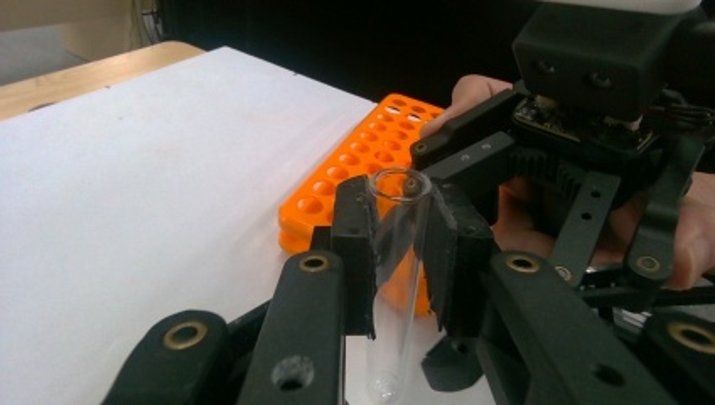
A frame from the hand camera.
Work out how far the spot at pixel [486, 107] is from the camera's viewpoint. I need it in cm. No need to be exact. 17
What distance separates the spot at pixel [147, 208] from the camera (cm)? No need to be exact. 29
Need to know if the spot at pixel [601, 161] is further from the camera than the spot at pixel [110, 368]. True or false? false
